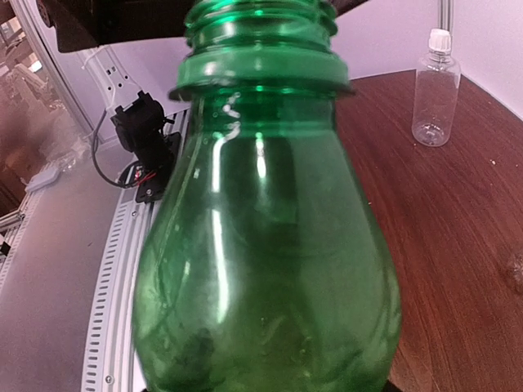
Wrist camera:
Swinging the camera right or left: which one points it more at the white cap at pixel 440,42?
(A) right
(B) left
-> (A)
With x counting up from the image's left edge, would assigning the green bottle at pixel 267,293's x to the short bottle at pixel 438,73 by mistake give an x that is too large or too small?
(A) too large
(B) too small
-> (B)
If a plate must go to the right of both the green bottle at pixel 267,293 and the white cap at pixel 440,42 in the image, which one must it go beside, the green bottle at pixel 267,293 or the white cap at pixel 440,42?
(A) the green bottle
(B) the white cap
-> (B)
